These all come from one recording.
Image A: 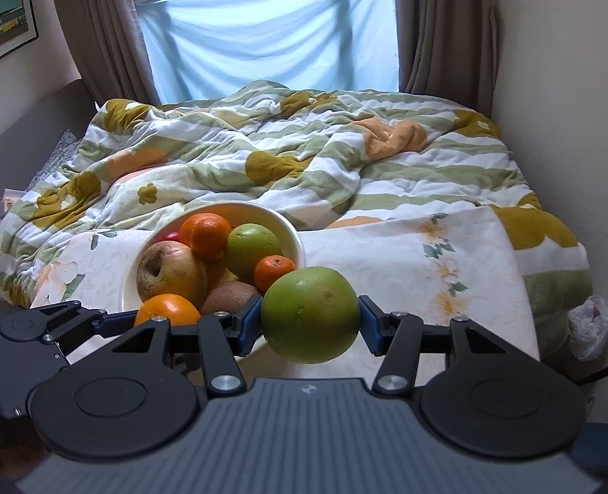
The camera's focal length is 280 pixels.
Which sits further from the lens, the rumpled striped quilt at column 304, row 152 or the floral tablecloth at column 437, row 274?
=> The rumpled striped quilt is more distant.
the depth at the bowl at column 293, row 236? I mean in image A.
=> The bowl at column 293, row 236 sits about 265mm away.
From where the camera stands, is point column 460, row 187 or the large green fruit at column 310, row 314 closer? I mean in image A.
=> The large green fruit at column 310, row 314 is nearer.
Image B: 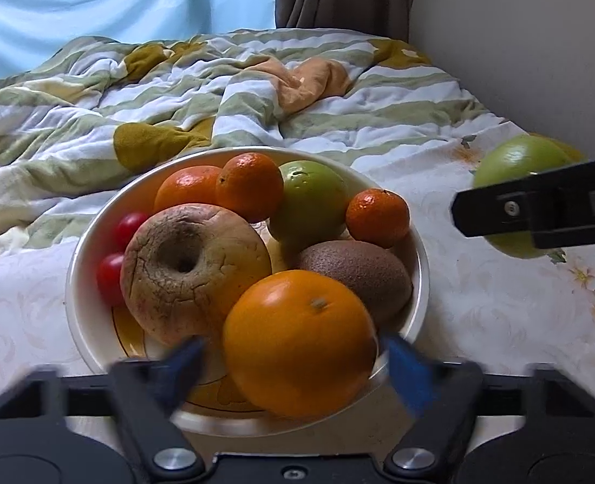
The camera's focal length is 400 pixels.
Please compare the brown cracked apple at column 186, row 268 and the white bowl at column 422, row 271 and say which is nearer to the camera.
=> Pretty sure it's the brown cracked apple.
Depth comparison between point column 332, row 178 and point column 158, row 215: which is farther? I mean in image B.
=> The more distant is point column 332, row 178.
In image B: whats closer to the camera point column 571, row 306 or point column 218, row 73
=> Point column 571, row 306 is the nearer one.
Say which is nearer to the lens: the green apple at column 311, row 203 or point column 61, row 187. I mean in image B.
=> The green apple at column 311, row 203 sits closer.
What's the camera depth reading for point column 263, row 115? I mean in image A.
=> 945mm from the camera.
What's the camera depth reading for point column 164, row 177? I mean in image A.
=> It's roughly 693mm from the lens.
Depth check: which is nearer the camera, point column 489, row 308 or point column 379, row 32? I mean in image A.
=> Looks like point column 489, row 308.
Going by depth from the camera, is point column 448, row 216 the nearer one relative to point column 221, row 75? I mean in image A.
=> Yes.
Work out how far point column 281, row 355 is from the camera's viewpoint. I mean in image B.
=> 130mm from the camera.
